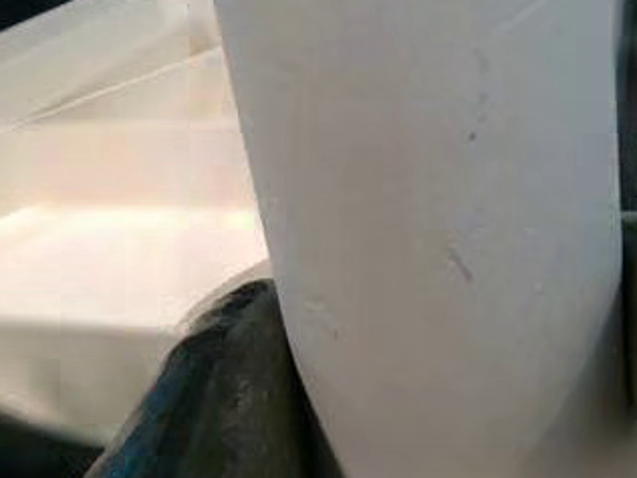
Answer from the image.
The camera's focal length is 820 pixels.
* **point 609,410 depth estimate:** 81 millimetres
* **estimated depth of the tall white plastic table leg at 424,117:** 66 millimetres
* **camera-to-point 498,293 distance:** 72 millimetres
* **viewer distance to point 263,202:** 77 millimetres
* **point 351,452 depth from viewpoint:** 83 millimetres
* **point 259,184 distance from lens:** 77 millimetres
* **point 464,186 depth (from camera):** 68 millimetres
